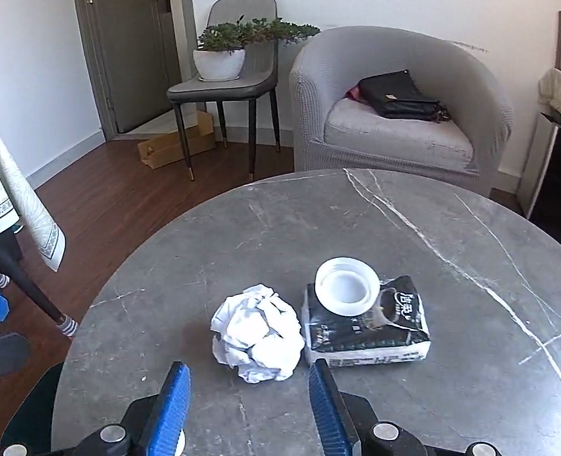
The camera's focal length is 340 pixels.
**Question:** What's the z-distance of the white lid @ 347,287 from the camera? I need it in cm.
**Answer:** 20.9 cm

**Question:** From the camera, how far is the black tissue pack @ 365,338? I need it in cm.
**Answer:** 18.3 cm

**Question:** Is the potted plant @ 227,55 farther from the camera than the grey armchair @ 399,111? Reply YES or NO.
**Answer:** YES

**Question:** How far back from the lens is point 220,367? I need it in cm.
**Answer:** 18.8 cm

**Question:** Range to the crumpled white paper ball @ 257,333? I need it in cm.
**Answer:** 16.9 cm

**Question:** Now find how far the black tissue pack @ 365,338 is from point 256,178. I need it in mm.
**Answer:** 1368 mm

